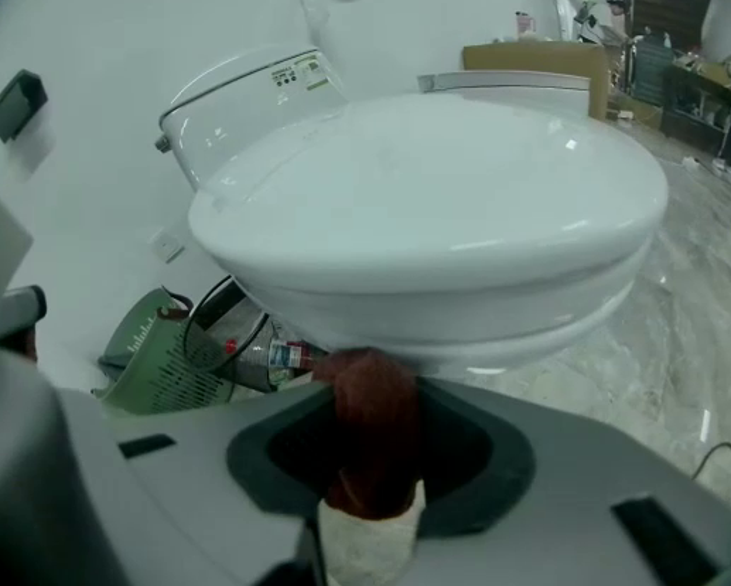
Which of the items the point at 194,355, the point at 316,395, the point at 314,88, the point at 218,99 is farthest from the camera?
the point at 194,355

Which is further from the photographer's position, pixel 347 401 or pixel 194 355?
pixel 194 355

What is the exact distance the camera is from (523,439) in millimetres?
48

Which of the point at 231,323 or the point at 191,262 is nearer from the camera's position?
the point at 191,262

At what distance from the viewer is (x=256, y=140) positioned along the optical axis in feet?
1.107

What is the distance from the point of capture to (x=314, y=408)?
0.078 metres

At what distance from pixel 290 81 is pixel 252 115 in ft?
0.368

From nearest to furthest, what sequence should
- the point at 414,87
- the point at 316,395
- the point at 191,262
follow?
1. the point at 316,395
2. the point at 191,262
3. the point at 414,87

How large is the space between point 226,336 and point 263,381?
0.373 m

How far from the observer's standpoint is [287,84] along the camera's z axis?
311mm

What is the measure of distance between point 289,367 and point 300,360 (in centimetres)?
3.4

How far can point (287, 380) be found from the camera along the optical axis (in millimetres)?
506

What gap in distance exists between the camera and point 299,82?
31.8 cm

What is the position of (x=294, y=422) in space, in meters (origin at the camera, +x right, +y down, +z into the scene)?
(-0.025, 0.046, 0.068)

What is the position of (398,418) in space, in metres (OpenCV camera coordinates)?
(0.014, 0.055, 0.087)

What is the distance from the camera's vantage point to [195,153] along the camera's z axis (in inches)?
11.22

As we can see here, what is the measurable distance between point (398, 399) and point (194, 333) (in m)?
0.628

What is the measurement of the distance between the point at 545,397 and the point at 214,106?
0.856 meters

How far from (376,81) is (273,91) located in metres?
0.644

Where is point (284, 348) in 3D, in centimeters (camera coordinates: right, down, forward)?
(-18.8, 13.2, 48.1)

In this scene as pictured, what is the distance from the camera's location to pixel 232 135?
309 mm

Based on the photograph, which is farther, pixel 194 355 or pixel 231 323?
pixel 231 323

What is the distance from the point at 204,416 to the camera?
6.0 centimetres
